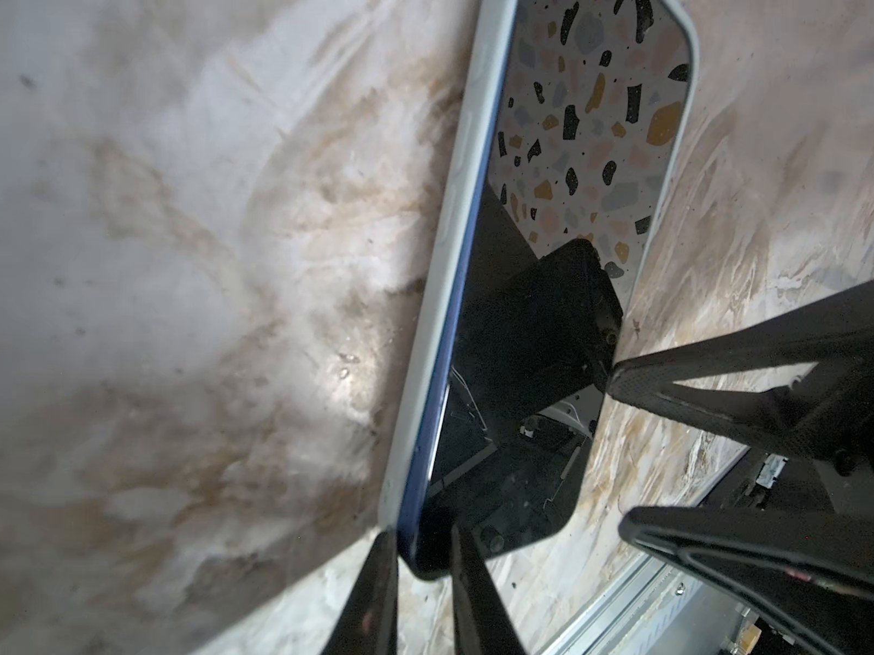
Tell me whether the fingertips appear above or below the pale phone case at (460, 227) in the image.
below
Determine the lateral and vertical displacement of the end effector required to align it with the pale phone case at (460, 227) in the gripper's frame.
right by 0.010 meters; up by 0.072 meters
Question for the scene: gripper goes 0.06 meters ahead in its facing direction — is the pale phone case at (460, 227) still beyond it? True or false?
false
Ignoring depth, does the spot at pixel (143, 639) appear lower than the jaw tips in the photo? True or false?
true
